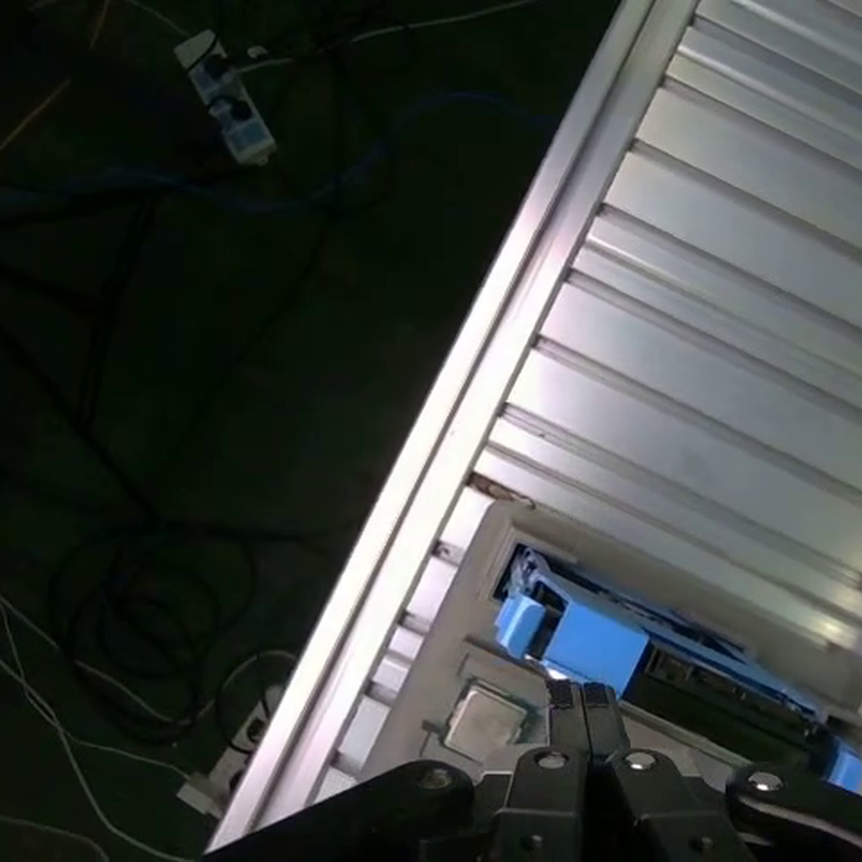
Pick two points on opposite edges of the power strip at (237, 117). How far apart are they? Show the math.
Real span ≈ 23.7 cm
Edge pixels: (192, 38), (263, 162)
Span in pixels = √((263 − 192)² + (162 − 38)²) = 143 px
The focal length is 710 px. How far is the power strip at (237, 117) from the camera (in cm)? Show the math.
Depth = focal length × real span / span in pixels = 710 × 23.7 / 143 = 117.7 cm
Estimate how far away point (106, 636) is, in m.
1.167
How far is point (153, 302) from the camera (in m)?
1.174
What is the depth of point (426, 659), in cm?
35.6
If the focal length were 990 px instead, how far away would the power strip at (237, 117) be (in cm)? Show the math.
Depth = focal length × real span / span in pixels = 990 × 23.7 / 143 = 164.1 cm
